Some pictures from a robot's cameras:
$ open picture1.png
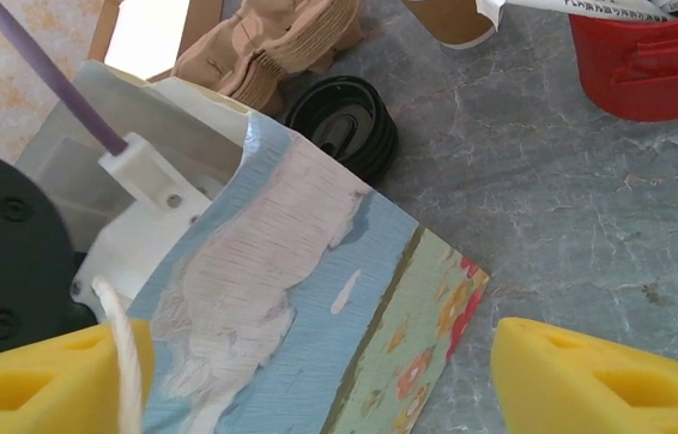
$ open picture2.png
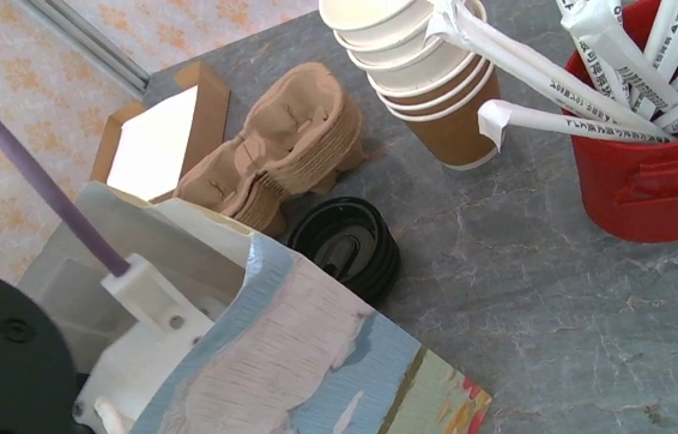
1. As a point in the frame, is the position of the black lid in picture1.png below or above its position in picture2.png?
above
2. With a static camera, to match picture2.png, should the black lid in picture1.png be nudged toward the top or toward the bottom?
toward the bottom
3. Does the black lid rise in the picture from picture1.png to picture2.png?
no
